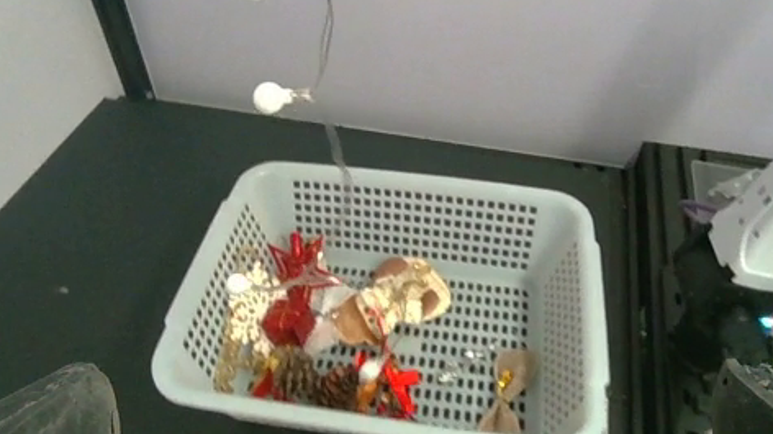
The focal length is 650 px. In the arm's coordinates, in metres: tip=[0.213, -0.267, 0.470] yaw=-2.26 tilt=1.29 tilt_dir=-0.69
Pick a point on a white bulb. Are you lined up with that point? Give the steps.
White bulb: pixel (274, 97)
Where the gripper would land if lowered vertically: below the picture
Error right in the picture ≈ -0.073 m
Error up in the picture ≈ 0.212 m
Picture right, in the arm's axes = (cos(yaw), sin(yaw)) = (cos(-2.26), sin(-2.26)) = (-0.636, -0.772)
Picture up, in the arm's axes = (-sin(yaw), cos(yaw)) = (0.772, -0.636)
Move = error right × picture right + error up × picture up = -0.073 × (-0.636, -0.772) + 0.212 × (0.772, -0.636) = (0.210, -0.078) m
Target = tip + move = (0.213, -0.267) + (0.210, -0.078) = (0.423, -0.345) m
Length of the move = √(0.210² + (-0.078)²) = 0.224 m
Lined up (within 0.02 m)? 0.224 ≥ 0.02, so no
